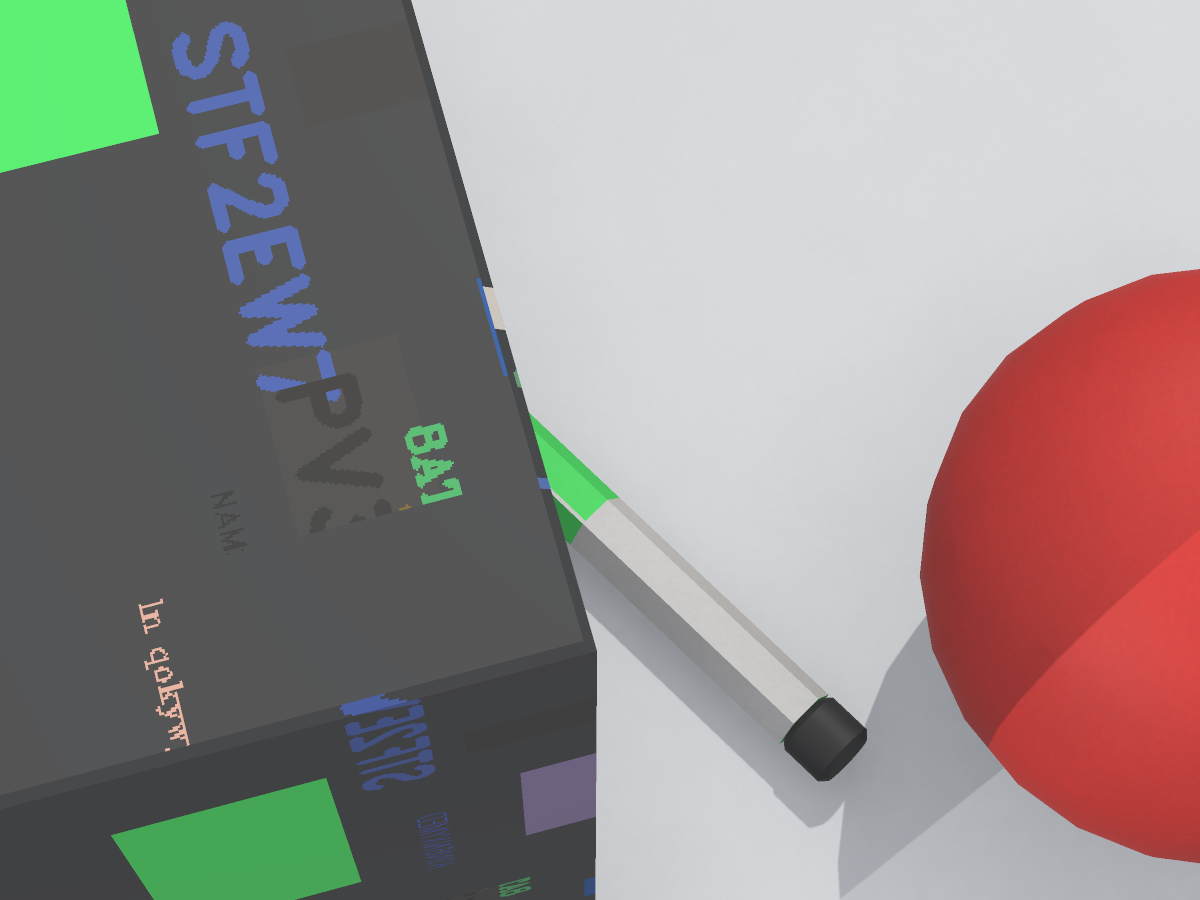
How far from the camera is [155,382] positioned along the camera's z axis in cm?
23.4

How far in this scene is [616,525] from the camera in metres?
0.467

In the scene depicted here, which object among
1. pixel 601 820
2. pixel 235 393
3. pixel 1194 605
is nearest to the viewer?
pixel 235 393

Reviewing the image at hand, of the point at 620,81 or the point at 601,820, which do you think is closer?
the point at 601,820

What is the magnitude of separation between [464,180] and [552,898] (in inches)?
8.17

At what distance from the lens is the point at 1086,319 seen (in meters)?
0.424

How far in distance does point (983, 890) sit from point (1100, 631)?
7.0 centimetres

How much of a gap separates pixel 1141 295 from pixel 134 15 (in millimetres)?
210

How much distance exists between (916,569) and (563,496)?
0.055 metres

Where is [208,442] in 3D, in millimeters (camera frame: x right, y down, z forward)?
(-29, -1, 233)

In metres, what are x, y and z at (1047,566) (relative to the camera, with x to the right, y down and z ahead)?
(0.058, 0.015, 0.406)

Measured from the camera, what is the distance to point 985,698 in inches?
16.56

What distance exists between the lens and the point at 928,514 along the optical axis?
1.437 ft

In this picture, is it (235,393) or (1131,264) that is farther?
(1131,264)

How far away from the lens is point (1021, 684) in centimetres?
41.2

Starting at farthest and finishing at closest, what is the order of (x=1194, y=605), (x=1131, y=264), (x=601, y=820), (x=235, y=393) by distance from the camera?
(x=1131, y=264), (x=601, y=820), (x=1194, y=605), (x=235, y=393)

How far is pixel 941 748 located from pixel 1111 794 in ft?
0.181

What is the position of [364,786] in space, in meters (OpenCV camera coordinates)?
(-0.019, 0.026, 0.247)

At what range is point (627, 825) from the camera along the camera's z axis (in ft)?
1.515

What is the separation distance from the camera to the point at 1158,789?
1.340 feet

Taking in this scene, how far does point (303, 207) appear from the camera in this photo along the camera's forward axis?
239mm

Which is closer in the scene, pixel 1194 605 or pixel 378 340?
pixel 378 340

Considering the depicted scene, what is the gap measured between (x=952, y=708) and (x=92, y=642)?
257 millimetres
